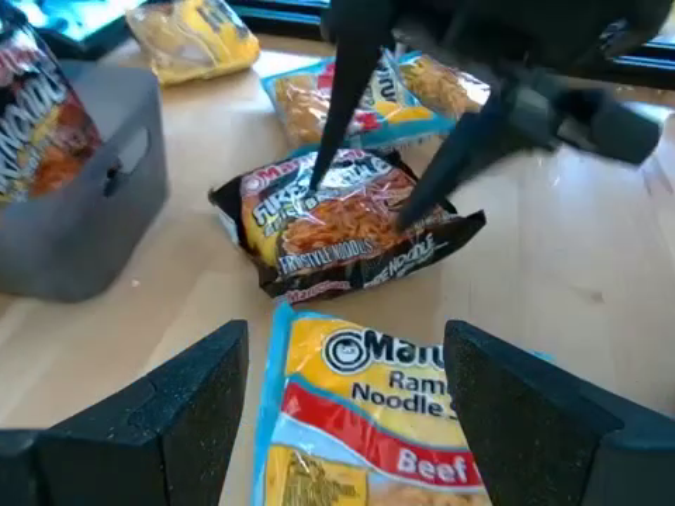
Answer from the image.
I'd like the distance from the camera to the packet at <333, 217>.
Approximately 10.3 inches

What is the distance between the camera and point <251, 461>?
Approximately 8.0 inches

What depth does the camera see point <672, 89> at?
Approximately 18.8 inches

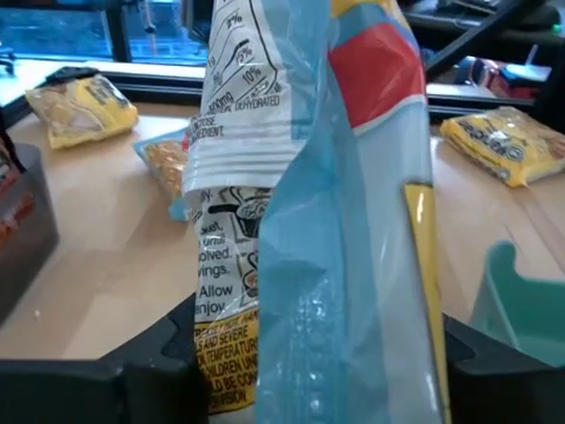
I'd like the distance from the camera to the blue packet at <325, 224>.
Approximately 2.6 inches

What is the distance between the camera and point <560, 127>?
Approximately 20.8 inches

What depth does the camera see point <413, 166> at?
Approximately 2.5 inches

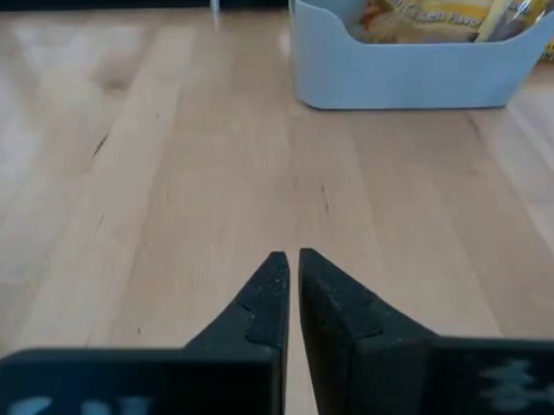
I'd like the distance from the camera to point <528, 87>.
Approximately 14.0 inches

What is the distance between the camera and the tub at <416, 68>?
Approximately 11.8 inches

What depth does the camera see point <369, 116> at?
Approximately 12.6 inches

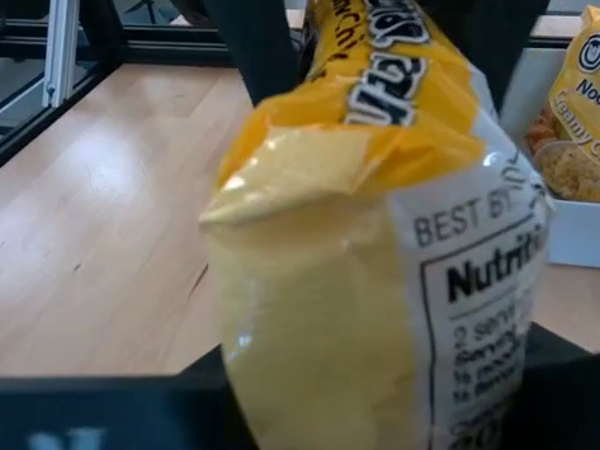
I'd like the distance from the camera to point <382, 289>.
Approximately 2.0 inches

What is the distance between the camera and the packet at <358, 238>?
Approximately 2.0 inches

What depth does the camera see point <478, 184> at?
Approximately 2.0 inches

